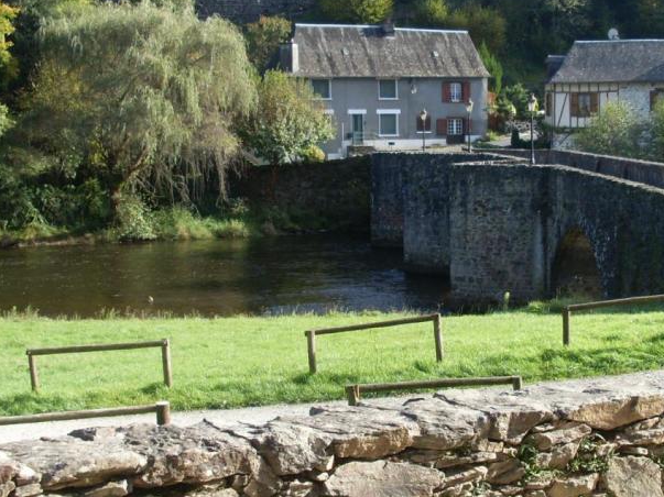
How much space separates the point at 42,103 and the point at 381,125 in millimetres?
16614

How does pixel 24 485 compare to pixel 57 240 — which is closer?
pixel 24 485

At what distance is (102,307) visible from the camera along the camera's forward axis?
30213 mm

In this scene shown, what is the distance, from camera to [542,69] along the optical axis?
63721 mm

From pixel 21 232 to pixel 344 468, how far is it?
39385mm

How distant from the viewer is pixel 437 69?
183 ft

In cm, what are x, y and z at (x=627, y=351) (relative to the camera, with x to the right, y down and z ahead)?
(308, 108, 1270)

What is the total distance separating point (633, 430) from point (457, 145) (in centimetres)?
4771

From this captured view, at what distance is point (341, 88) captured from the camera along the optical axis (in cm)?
5419

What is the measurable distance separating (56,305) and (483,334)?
17608mm

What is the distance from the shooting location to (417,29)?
194 ft

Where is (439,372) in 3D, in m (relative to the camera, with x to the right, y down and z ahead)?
(1.12, 1.28, 12.72)

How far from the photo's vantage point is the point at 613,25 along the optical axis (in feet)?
210

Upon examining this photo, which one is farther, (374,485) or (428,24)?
(428,24)

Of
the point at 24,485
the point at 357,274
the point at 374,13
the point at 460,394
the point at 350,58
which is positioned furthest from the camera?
the point at 374,13

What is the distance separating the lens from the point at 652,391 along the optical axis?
23.3 feet

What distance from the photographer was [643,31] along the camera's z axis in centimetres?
6341

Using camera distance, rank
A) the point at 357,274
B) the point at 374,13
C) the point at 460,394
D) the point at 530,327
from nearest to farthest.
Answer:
the point at 460,394 → the point at 530,327 → the point at 357,274 → the point at 374,13

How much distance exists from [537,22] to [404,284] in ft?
113

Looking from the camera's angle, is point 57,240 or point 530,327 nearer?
point 530,327

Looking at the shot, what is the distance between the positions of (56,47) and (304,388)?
33767 millimetres

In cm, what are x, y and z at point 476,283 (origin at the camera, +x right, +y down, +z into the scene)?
(367, 88, 3119)

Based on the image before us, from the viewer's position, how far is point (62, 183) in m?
46.4
